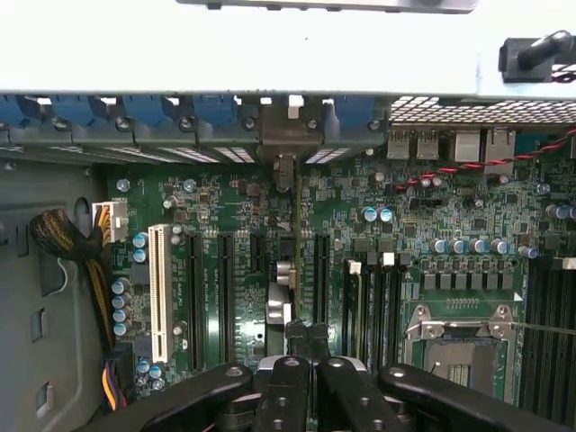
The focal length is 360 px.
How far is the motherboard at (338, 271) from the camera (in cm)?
23.8
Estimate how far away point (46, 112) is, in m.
0.11
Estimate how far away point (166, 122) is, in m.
0.11
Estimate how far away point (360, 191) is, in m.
0.23
